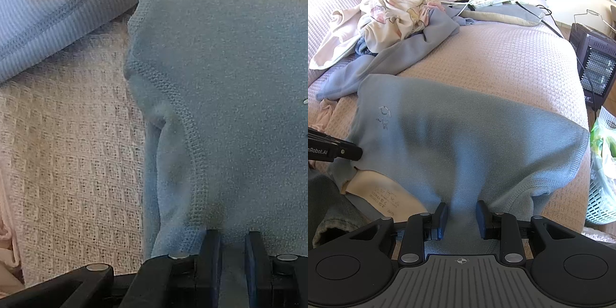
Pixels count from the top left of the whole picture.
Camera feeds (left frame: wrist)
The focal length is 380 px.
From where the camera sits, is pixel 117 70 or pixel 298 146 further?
pixel 117 70

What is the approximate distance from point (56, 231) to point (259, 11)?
0.435 ft

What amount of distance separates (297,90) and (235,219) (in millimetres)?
60

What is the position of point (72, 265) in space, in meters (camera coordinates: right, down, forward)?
(-0.038, 0.049, 0.161)

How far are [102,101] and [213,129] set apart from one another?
0.063 m

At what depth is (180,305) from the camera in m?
0.096

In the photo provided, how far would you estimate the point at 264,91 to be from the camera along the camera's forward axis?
0.484 feet

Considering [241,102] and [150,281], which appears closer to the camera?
[150,281]

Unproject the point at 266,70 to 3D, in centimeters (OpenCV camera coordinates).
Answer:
(4.6, -3.5, 14.7)

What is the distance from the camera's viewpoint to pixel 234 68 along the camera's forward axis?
0.492 ft

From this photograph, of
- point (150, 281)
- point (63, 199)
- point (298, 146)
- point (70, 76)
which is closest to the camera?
point (150, 281)

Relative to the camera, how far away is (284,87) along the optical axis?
146 millimetres

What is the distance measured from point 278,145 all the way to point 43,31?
0.415 feet

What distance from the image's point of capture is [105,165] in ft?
0.574

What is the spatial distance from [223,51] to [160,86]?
3.0 cm

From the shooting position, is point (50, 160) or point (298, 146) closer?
point (298, 146)

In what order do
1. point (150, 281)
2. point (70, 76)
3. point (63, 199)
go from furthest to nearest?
point (70, 76), point (63, 199), point (150, 281)

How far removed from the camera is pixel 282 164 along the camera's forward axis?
5.84 inches

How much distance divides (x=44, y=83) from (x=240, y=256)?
0.430 feet

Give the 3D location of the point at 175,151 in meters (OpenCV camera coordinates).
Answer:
(0.009, -0.001, 0.157)

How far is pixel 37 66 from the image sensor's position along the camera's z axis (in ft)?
0.643

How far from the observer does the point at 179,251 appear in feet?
0.486

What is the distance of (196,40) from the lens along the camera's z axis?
15.3cm
